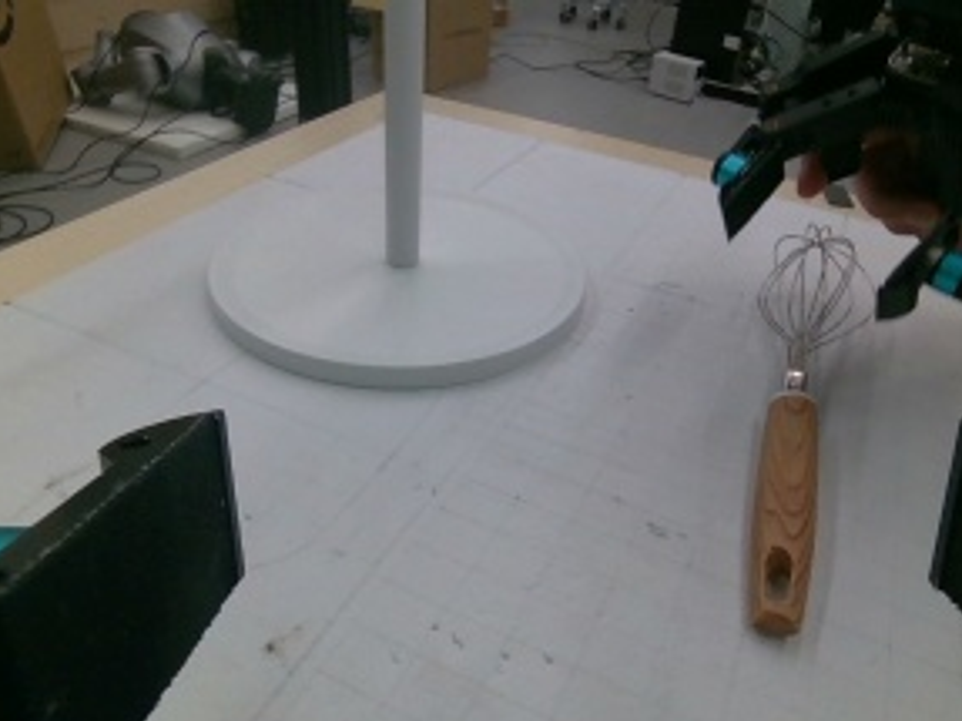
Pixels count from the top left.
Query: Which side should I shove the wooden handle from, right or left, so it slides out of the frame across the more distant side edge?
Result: Right
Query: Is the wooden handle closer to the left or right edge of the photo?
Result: Right
